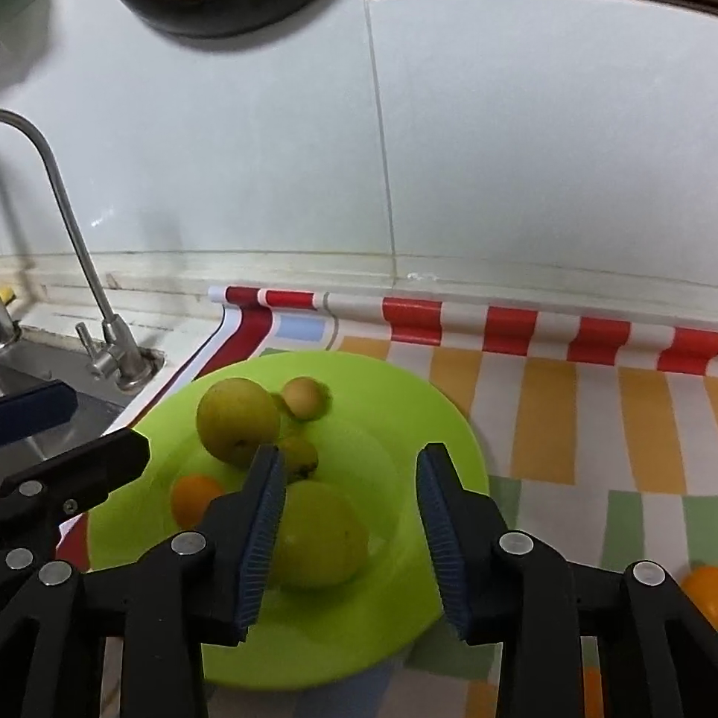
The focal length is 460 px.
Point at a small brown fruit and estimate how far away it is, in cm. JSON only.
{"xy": [305, 396], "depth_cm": 27.7}
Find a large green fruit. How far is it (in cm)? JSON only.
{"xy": [317, 535], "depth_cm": 17.5}
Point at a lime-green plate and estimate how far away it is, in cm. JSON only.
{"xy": [418, 408], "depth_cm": 26.6}
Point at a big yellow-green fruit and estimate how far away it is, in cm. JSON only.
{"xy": [237, 420], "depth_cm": 24.0}
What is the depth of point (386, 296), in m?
0.330
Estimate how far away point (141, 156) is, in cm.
35.5
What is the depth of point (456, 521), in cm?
8.5
